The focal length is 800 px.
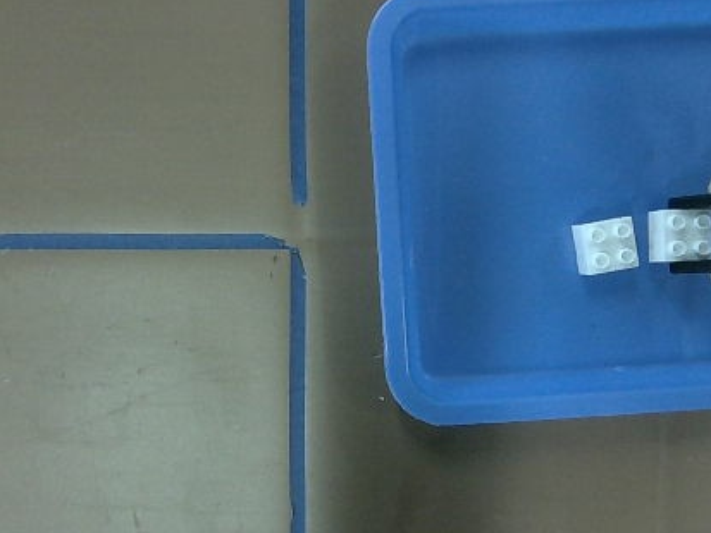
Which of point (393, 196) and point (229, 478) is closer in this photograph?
point (393, 196)

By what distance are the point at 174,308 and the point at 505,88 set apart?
0.831ft

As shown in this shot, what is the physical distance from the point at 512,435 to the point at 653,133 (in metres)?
0.215

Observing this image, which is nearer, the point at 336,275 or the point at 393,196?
the point at 393,196

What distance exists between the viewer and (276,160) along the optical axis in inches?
20.06

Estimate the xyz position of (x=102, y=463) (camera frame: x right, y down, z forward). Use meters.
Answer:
(-0.163, 0.127, 0.508)

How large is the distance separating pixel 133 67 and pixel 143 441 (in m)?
0.238

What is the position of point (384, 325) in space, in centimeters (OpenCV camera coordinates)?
(1.8, 3.6, 48.4)

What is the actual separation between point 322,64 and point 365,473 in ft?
0.869

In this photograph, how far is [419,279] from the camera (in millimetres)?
514

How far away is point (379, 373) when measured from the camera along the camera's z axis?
0.515 meters

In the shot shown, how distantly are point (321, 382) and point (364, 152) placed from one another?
15.1cm

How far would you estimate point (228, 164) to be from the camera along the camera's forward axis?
20.00 inches

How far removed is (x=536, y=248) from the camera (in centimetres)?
51.8

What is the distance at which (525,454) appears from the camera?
1.710 feet

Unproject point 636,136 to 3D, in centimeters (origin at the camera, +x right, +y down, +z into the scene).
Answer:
(17.9, -8.3, 51.9)

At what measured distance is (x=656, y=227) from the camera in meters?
0.500

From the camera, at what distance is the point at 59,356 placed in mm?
505

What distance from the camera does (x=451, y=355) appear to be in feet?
1.694

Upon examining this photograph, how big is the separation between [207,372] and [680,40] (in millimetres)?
369
